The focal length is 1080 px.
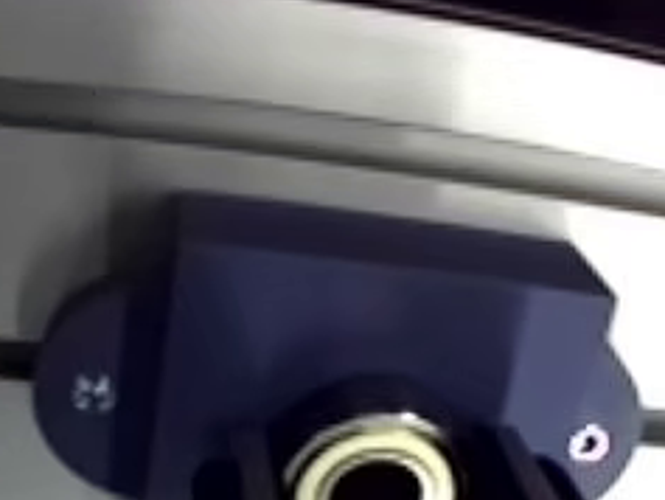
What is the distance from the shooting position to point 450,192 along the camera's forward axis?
0.642 ft

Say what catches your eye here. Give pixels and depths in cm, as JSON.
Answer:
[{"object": "dark blue housing", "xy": [366, 346], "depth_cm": 17.9}, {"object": "bearing", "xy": [380, 492], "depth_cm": 18.2}]

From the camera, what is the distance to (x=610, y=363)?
20.0cm

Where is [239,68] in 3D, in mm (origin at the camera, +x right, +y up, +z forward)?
(-15, 31, 182)

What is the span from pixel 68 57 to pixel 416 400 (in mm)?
82

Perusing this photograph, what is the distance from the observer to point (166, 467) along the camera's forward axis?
0.591 feet

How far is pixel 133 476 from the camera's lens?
186 millimetres

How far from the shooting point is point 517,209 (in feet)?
0.651

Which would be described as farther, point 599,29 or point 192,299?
point 599,29

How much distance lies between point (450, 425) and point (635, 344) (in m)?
0.055

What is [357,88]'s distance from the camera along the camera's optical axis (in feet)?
0.610

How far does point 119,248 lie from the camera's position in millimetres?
192

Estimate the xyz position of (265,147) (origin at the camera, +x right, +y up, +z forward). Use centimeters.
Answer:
(-1.2, 1.8, 19.1)

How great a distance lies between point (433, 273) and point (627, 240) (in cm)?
5.0

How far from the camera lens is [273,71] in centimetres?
18.3

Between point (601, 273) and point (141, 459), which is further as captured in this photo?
point (601, 273)

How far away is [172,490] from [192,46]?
0.250 feet
